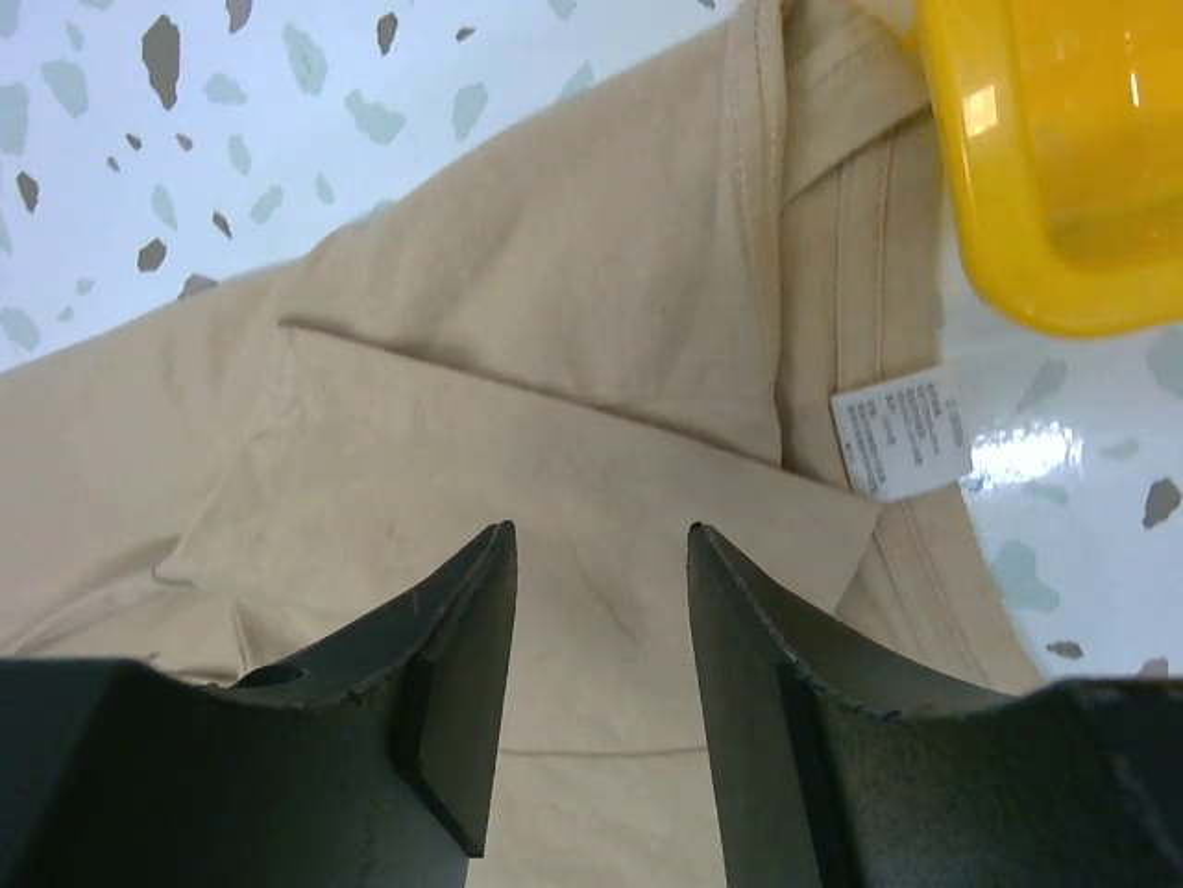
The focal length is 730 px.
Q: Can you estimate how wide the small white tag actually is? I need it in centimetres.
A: Around 2.9 cm across.
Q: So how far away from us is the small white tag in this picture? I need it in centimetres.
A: 18.4 cm.
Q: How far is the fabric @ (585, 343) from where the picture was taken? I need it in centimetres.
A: That's 19.7 cm.
